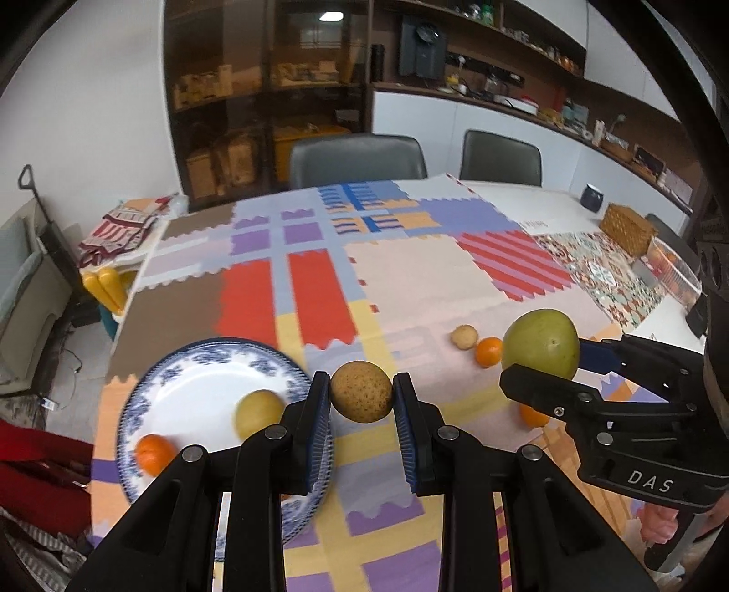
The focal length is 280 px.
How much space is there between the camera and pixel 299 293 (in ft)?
1.128

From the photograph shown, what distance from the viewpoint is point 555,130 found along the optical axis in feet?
3.673

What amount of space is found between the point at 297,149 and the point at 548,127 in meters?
1.516

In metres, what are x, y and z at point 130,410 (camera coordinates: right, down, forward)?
(-0.234, 0.102, 0.198)

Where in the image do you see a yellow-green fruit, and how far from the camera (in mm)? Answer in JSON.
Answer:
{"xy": [260, 412], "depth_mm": 188}

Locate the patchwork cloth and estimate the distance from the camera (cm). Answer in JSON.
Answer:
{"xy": [409, 273], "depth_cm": 38.2}

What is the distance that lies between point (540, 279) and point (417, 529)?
15.94 inches

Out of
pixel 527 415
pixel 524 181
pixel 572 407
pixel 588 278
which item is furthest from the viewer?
pixel 524 181

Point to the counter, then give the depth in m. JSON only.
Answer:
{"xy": [524, 201], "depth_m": 0.645}

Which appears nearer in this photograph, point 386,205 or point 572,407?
point 572,407

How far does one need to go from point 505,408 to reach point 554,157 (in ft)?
5.925

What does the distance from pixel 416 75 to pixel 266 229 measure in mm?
1344

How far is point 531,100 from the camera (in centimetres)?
118.1

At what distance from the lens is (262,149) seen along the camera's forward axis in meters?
1.063

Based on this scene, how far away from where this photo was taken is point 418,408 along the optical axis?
0.092 meters

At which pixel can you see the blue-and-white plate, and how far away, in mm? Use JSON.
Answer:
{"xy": [200, 364], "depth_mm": 253}

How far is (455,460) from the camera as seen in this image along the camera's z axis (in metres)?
0.065

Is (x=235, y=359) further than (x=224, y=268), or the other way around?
(x=224, y=268)

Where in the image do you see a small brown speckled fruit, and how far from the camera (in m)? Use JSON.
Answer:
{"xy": [361, 390], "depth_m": 0.108}

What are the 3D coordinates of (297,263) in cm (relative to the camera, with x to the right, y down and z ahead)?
(-9.1, -6.5, 38.7)

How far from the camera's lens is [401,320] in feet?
1.049

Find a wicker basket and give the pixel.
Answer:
(627,227)

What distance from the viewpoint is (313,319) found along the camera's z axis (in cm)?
31.5
